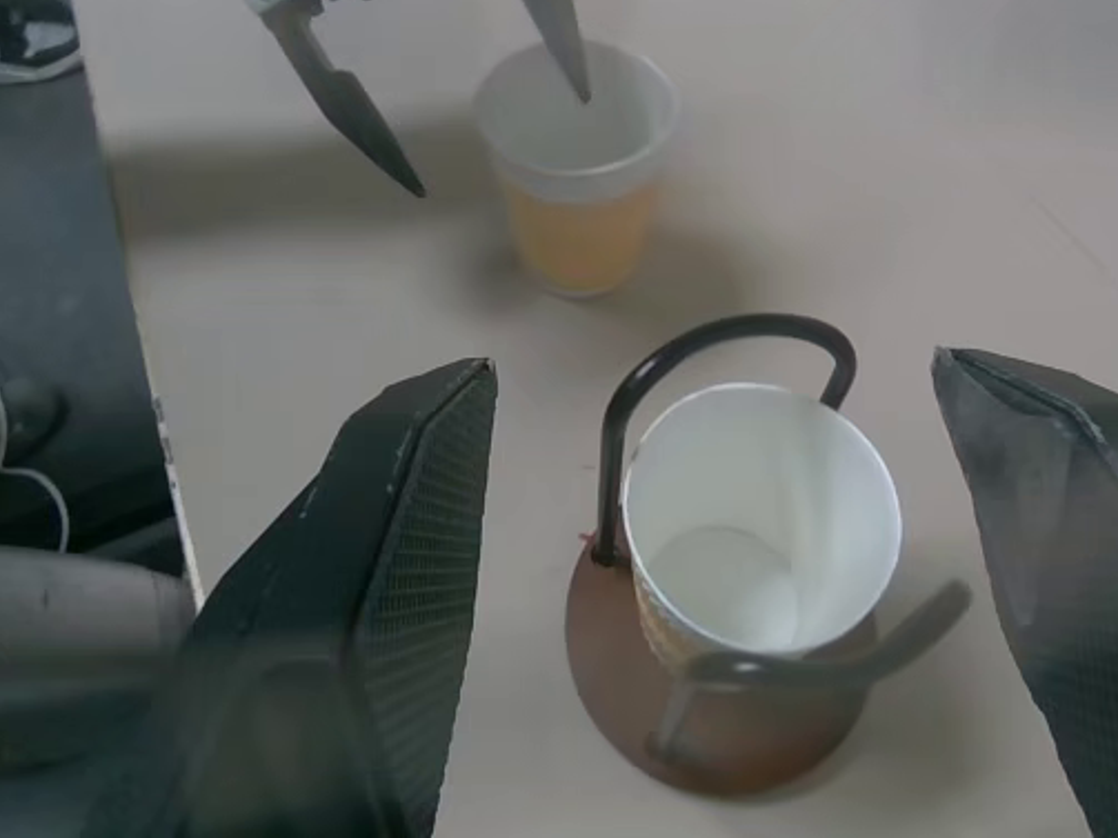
What is the longest dimension of the paper cup seen at (601, 183) in inches?
Answer:
3.8 inches
How wide must the gripper open to fit around the paper cup seen at (601, 183) in inches?
Answer:
2.5 inches
